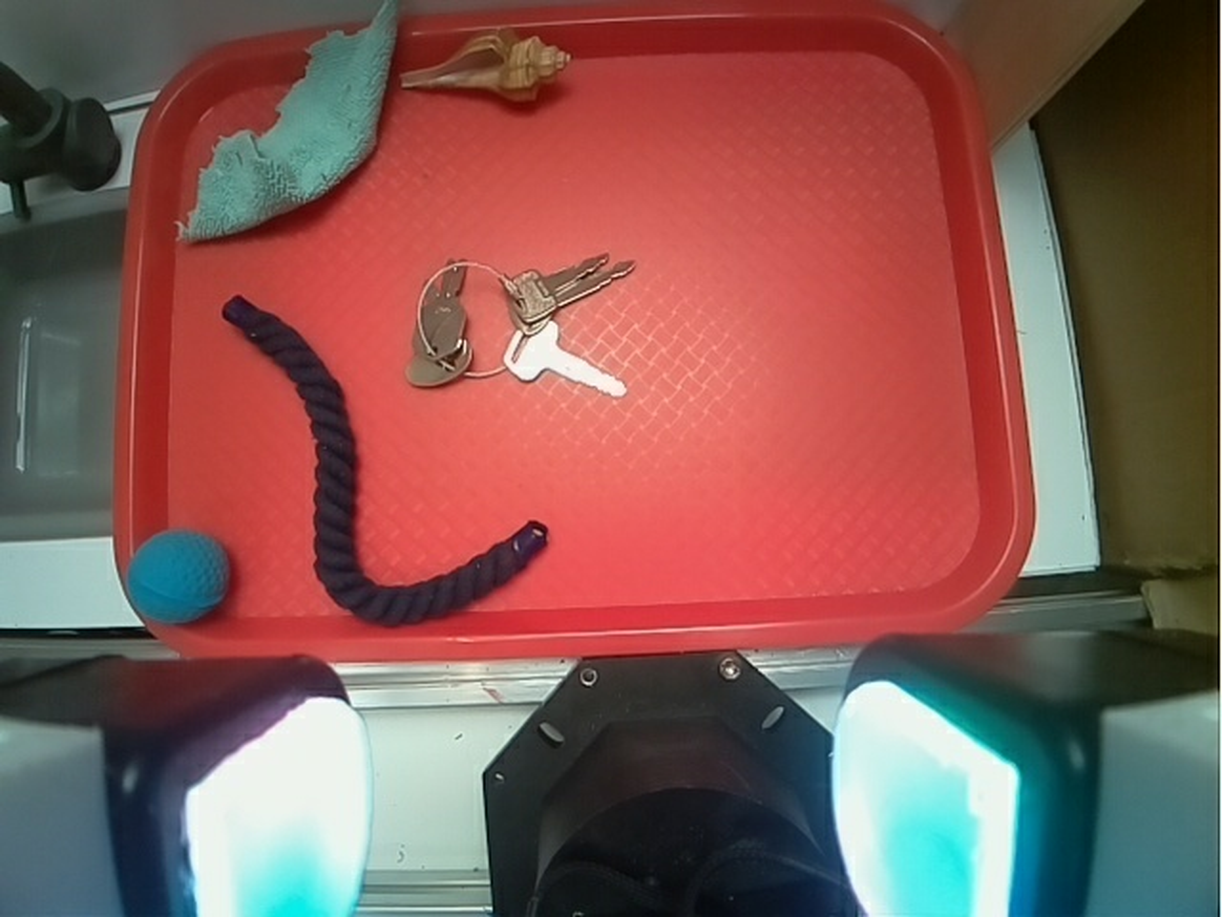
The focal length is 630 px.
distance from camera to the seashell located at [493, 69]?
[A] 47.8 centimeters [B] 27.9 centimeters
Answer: B
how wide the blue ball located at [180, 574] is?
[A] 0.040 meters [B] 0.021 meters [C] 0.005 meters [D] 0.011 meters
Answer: A
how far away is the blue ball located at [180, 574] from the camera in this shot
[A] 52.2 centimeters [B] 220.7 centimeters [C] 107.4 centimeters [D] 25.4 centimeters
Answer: D
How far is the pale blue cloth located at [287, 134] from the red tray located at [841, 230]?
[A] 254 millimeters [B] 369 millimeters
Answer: A
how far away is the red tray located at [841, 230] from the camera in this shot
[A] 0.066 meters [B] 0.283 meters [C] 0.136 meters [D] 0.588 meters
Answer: B
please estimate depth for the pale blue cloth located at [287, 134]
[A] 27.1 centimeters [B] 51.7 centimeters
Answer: A
